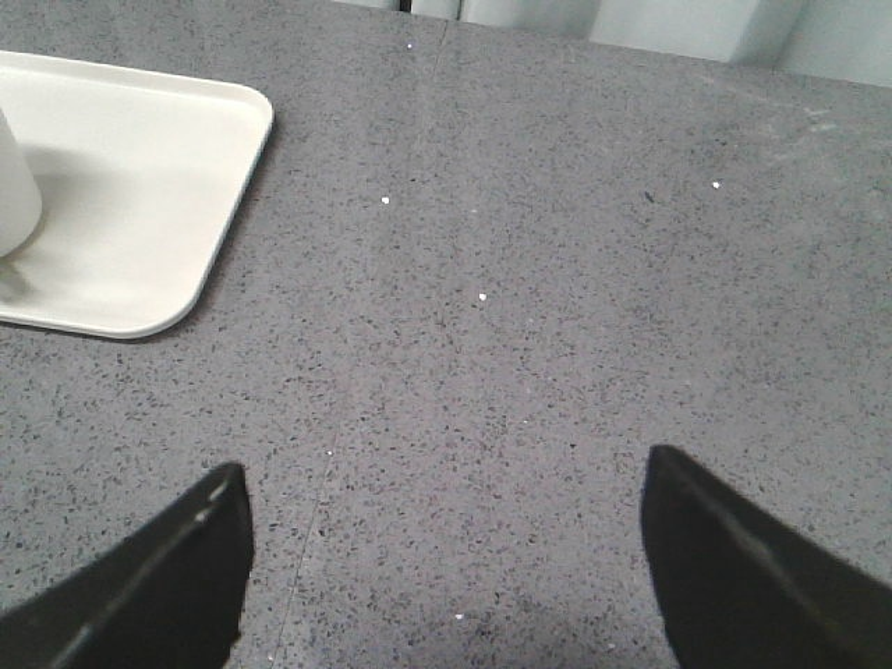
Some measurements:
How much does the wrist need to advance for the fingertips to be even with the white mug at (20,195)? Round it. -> Around 29 centimeters
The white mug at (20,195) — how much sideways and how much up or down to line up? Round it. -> 24 centimeters to the left; 0 centimeters up
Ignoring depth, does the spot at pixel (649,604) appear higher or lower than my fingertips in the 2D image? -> Lower
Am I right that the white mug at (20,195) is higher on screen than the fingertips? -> Yes
